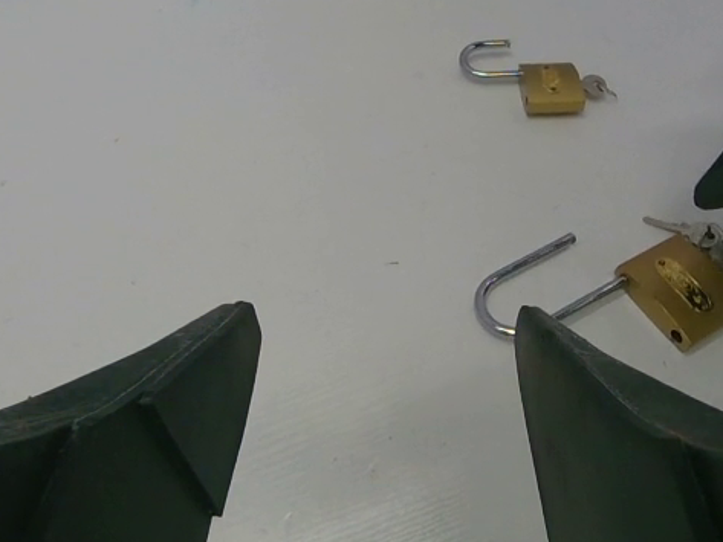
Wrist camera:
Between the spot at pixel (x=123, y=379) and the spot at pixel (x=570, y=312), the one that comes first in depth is the spot at pixel (x=123, y=379).
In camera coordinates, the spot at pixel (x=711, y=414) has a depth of 7.9 cm.
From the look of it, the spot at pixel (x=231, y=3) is 50.9 cm from the camera.
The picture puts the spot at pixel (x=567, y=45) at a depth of 45.0 cm.
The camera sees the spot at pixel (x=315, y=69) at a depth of 45.3 cm.
